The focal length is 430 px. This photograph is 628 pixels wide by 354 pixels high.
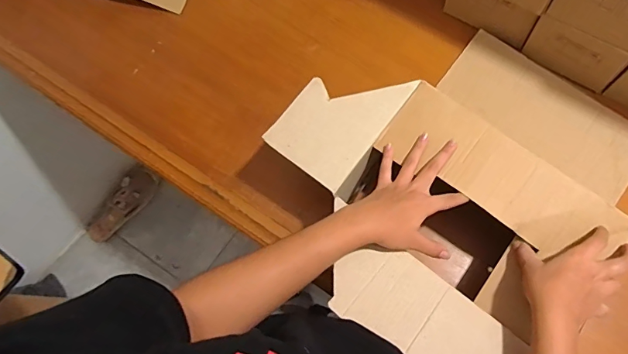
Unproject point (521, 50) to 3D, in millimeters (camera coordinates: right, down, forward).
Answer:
(334, -202, 669)

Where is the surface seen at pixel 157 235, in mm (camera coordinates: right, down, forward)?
(-491, 188, 1445)

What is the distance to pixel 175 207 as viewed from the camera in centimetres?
144.1

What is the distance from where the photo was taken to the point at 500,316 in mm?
469

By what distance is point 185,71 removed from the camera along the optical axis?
0.71 metres

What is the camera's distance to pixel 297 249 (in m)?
0.43

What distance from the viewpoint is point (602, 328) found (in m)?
0.52

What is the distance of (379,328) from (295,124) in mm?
256

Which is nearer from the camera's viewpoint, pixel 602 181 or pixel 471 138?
pixel 471 138

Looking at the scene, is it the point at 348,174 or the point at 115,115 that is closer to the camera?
the point at 348,174

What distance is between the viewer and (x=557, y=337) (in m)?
0.38

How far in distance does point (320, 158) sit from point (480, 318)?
0.26 meters

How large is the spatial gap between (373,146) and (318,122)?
0.07m

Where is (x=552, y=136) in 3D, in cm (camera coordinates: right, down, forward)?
(36.6, -6.2, 62.8)

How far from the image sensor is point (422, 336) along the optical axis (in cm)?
42.7

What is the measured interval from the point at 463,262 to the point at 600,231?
17.5cm

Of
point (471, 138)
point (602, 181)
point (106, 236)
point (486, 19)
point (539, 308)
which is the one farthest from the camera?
point (106, 236)

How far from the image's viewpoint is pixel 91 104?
2.452 ft

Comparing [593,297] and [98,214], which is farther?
[98,214]

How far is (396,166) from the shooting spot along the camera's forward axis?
1.710 feet

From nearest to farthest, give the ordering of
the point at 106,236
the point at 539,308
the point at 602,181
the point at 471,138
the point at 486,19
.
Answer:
the point at 539,308, the point at 471,138, the point at 602,181, the point at 486,19, the point at 106,236

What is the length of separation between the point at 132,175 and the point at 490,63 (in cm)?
113.0

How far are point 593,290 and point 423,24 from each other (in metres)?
0.52
